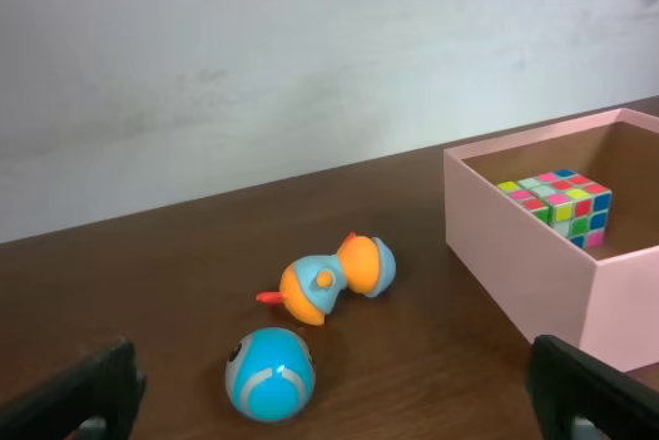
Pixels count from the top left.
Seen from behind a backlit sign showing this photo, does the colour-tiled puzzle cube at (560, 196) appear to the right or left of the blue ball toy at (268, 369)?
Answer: left
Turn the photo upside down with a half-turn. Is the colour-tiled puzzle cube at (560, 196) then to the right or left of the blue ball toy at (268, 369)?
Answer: left
